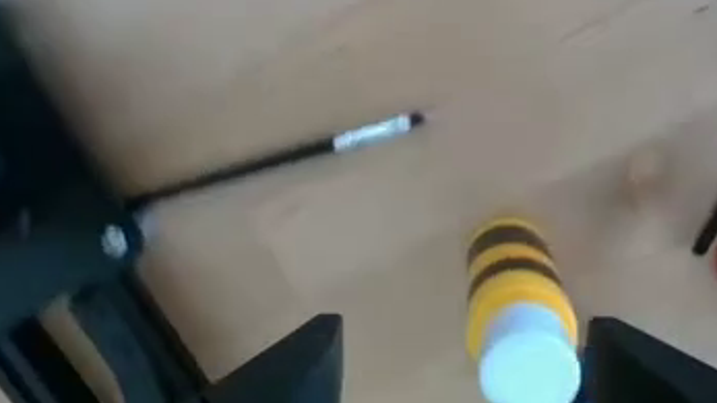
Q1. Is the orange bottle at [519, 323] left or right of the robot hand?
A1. Right

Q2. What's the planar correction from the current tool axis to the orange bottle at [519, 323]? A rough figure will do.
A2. Right by 22 mm, then down by 32 mm

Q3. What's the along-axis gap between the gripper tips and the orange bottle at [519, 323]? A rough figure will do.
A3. 68 mm

